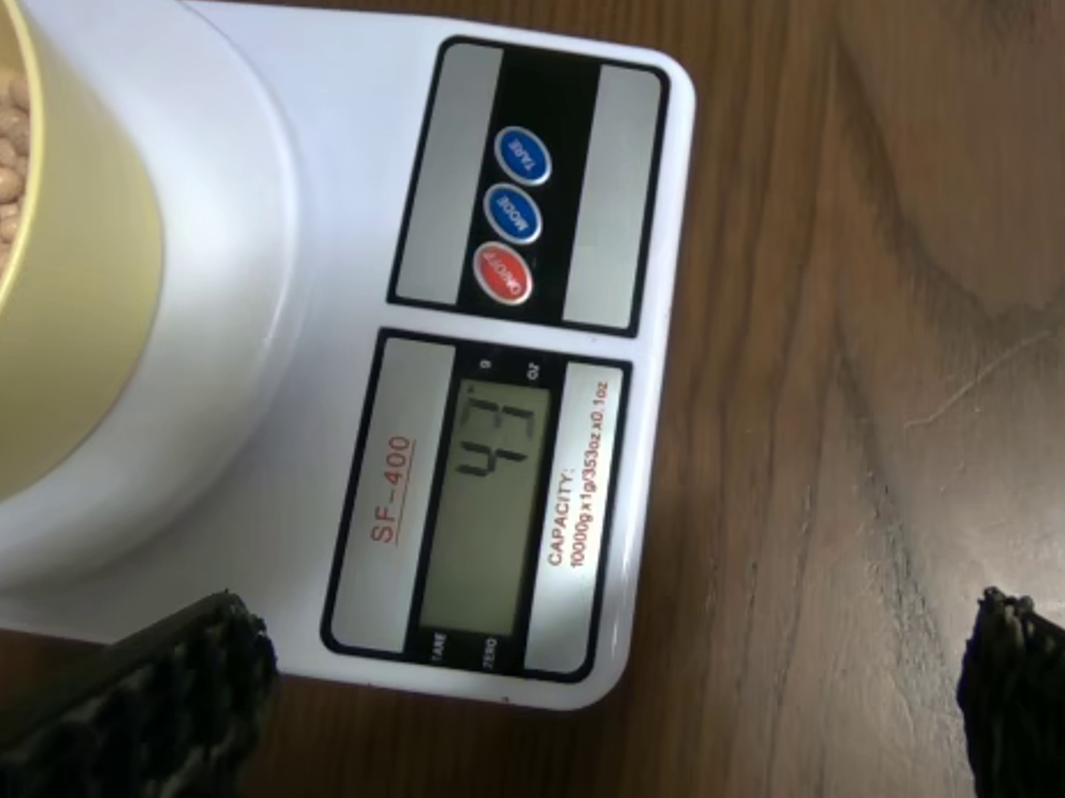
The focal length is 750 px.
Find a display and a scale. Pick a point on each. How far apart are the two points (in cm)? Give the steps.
Display: at (495, 440), depth ≈ 16.0 cm
Scale: at (364, 461), depth ≈ 15.8 cm
Gap in the image plane ≈ 2.8 cm
Depth gap = 16.0 - 15.8 = 0.2 cm
Distance = sqrt(gap in the image plane^2 + depth gap^2) = sqrt(2.8^2 + 0.2^2) = 2.8 cm
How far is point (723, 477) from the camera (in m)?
0.173
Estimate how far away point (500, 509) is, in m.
0.157
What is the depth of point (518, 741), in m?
0.164
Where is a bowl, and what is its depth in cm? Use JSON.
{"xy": [42, 373], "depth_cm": 11.6}
